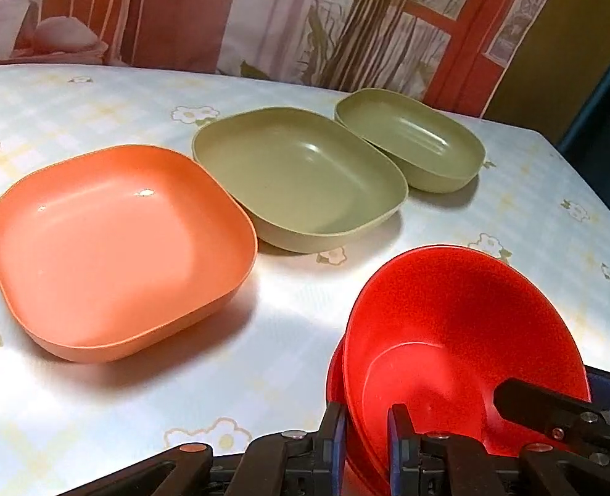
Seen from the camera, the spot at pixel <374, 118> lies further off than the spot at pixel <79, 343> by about 243 millimeters.
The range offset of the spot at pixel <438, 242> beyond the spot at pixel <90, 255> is 100 millimeters.
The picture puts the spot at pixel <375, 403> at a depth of 169 millimeters.
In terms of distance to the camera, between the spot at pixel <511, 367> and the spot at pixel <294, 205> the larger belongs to the spot at pixel <294, 205>.
